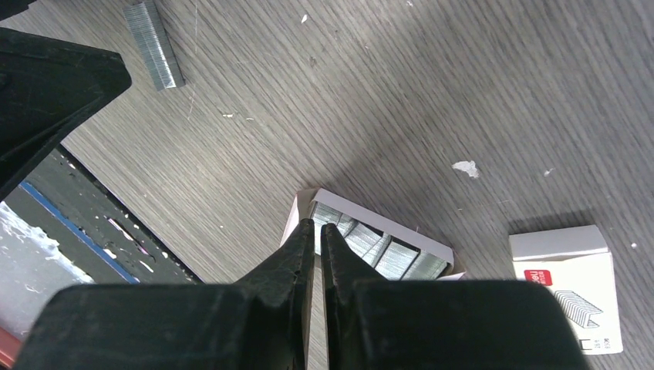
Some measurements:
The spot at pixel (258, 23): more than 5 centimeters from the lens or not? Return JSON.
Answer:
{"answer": true}
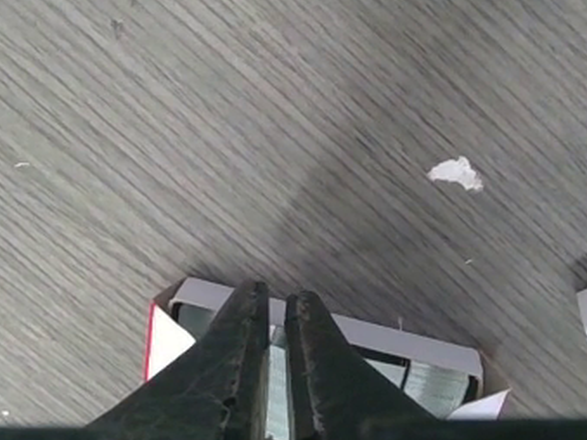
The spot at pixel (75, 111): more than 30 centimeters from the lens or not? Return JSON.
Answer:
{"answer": false}
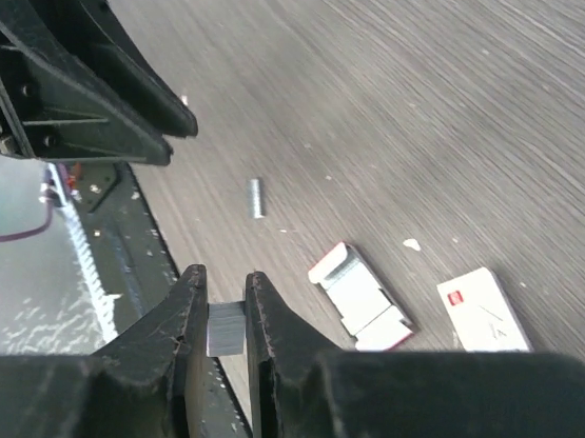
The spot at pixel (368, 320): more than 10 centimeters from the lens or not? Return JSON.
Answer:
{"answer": true}
